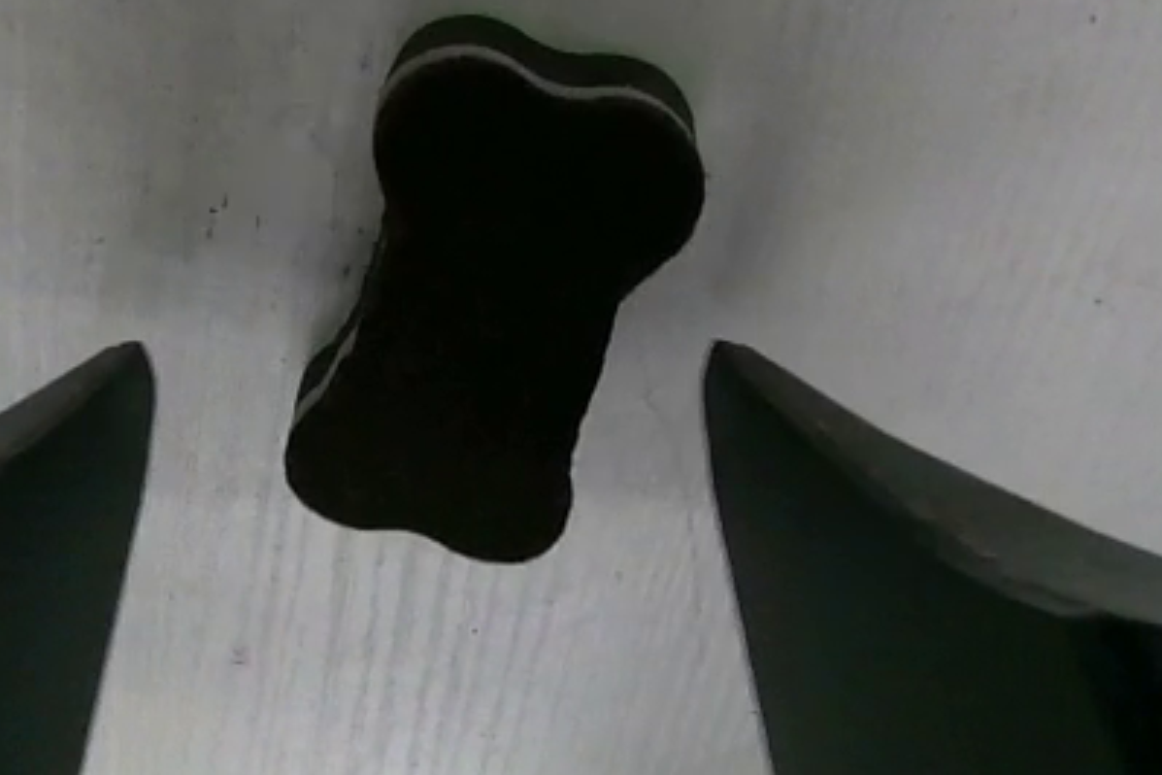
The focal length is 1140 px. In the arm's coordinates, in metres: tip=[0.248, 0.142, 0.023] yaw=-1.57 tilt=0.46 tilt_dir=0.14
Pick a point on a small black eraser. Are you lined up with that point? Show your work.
Small black eraser: pixel (505, 284)
Spot straight below the gripper: (423, 377)
Error right in the picture ~ 0.010 m
Error up in the picture ~ 0.015 m
Picture right, in the arm's axes = (cos(yaw), sin(yaw)) = (cos(-1.57), sin(-1.57)) = (0.001, -1.000)
Picture up, in the arm's axes = (-sin(yaw), cos(yaw)) = (1.000, 0.001)
Move = error right * picture right + error up * picture up = 0.010 * (0.001, -1.000) + 0.015 * (1.000, 0.001) = (0.015, -0.010) m
Target = tip + move = (0.248, 0.142) + (0.015, -0.010) = (0.263, 0.132) m
Distance to move = sqrt(0.015**2 + (-0.010)**2) = 0.018 m
Lined up (within 0.02 m)? 0.018 < 0.02, so yes
